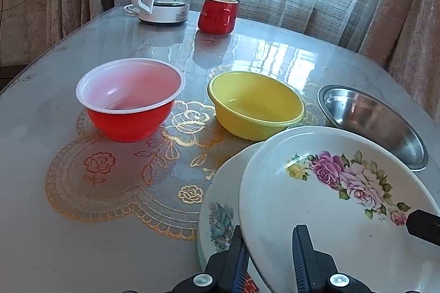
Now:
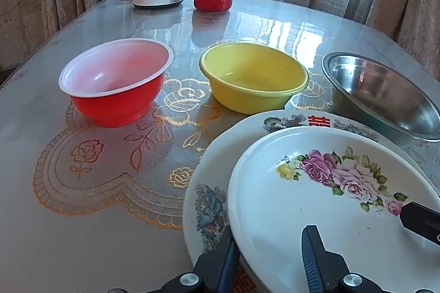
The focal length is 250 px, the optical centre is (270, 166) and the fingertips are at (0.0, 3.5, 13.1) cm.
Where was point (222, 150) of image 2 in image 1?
[229, 173]
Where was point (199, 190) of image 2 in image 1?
[212, 207]
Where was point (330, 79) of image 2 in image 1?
[323, 110]
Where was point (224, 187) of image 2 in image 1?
[233, 203]
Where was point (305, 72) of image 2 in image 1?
[302, 104]
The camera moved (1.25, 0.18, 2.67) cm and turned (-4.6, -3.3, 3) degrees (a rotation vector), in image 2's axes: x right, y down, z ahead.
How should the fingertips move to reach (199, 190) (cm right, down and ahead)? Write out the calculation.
In image 1: (212, 207)
Lens distortion: small
Corrected for the turn = (212, 207) rotated by (4.6, 3.3, -3) degrees = (229, 189)
Disparity in x = 229 − 199 = 30 px
Pixels from centre = 229 − 270 = -41 px
Depth = (focal length × move right − pixels from centre × move ahead) / disparity = (250 × 1.25 − (-41) × 2.67) / 30 = (312.5 − (-109.47)) / 30 = 421.97 / 30 = 14.1 cm
Right of the camera = (x − centre x) × depth / focal length = (199 − 270) × 14.1 / 250 = -4.0 cm
Down from the camera = (y − centre y) × depth / focal length = (190 − 166) × 14.1 / 250 = 1.4 cm
From the fingertips = (right, down, depth) − fingertips = (-4.0, 1.4, 14.1) − (0.0, 3.5, 13.1) = (-4.0, -2.1, 1.0) cm
Would closing now pinch that exact spot? no
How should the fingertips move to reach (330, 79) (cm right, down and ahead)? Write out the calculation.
In image 1: (323, 110)
Lens distortion: small
Corrected for the turn = (323, 110) rotated by (4.6, 3.3, -3) degrees = (336, 84)
Disparity in x = 336 − 330 = 6 px, too small to triangulate
Depth ≈ 24.0 cm
Right of the camera ≈ 6.2 cm
Down from the camera ≈ -9.0 cm
From the fingertips = (right, down, depth) − fingertips = (6.2, -9.0, 24.0) − (0.0, 3.5, 13.1) = (6.2, -12.5, 10.9) cm
Would closing now pinch that exact spot? no
